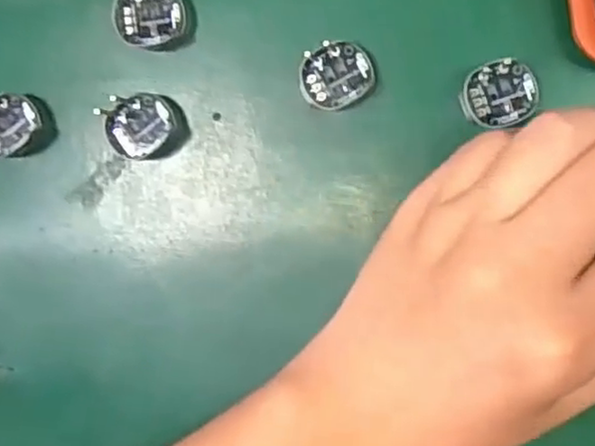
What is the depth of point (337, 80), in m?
0.268
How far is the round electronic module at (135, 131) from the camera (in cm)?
28.1
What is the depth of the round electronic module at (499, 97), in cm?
26.5
